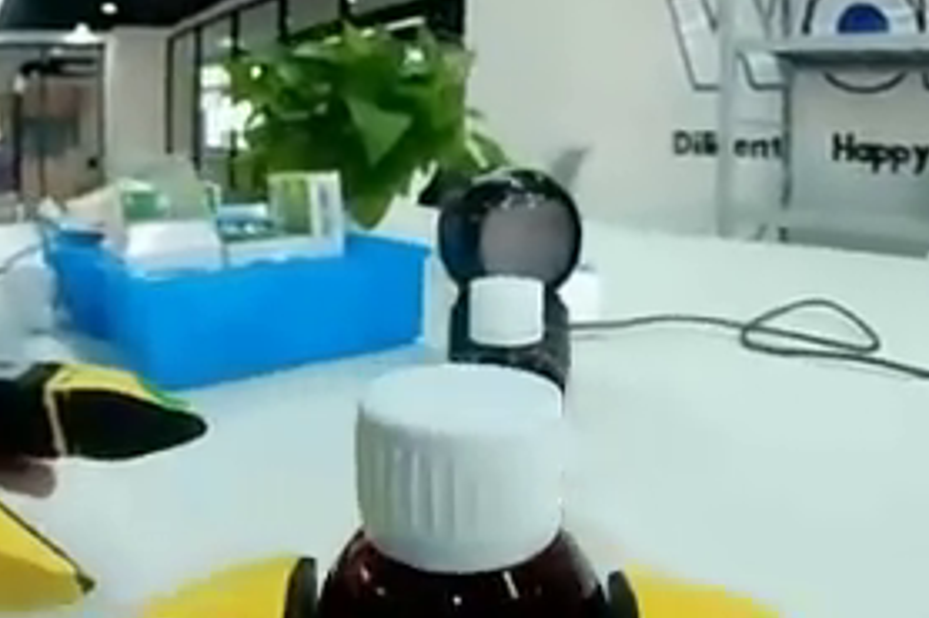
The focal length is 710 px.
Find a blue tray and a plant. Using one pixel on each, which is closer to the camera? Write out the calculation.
Blue tray: pixel (185, 329), depth ≈ 42.0 cm
Plant: pixel (365, 101), depth ≈ 76.8 cm
Compare the depths: 42.0 < 76.8
Answer: blue tray
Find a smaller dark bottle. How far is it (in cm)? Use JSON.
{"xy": [506, 319], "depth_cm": 26.5}
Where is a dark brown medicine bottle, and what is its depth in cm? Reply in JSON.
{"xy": [462, 612], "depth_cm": 8.5}
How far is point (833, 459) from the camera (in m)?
0.312
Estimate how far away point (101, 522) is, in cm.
25.2
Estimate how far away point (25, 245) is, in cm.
101.8
